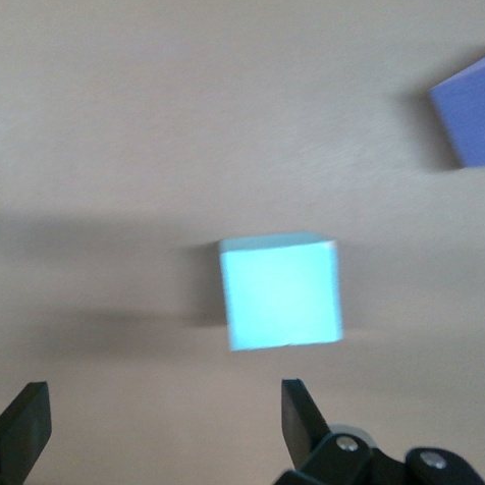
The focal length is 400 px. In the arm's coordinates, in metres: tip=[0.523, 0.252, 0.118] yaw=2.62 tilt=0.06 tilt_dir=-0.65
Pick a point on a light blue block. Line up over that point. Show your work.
Light blue block: pixel (279, 278)
Going straight down, the gripper lands at: (186, 307)
Gap right in the picture ≈ 0.055 m
Gap up in the picture ≈ 0.034 m
Picture right, in the arm's axes = (cos(yaw), sin(yaw)) = (cos(2.62), sin(2.62)) = (-0.867, 0.498)
Picture up, in the arm's axes = (-sin(yaw), cos(yaw)) = (-0.498, -0.867)
Move = gap right · picture right + gap up · picture up = 0.055 · (-0.867, 0.498) + 0.034 · (-0.498, -0.867) = (-0.065, -0.002) m
Goal = tip + move = (0.523, 0.252) + (-0.065, -0.002) = (0.458, 0.250) m
Distance to move = √((-0.065)² + (-0.002)²) = 0.065 m
Lined up already (within 0.02 m)? 0.065 ≥ 0.02, so no
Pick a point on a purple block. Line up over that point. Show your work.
Purple block: pixel (474, 102)
Going straight down, the gripper lands at: (186, 307)
Gap right in the picture ≈ 0.169 m
Gap up in the picture ≈ 0.131 m
Picture right, in the arm's axes = (cos(yaw), sin(yaw)) = (cos(2.62), sin(2.62)) = (-0.867, 0.498)
Picture up, in the arm's axes = (-sin(yaw), cos(yaw)) = (-0.498, -0.867)
Move = gap right · picture right + gap up · picture up = 0.169 · (-0.867, 0.498) + 0.131 · (-0.498, -0.867) = (-0.212, -0.029) m
Goal = tip + move = (0.523, 0.252) + (-0.212, -0.029) = (0.311, 0.223) m
Distance to move = √((-0.212)² + (-0.029)²) = 0.214 m
Lined up already (within 0.02 m)? 0.214 ≥ 0.02, so no
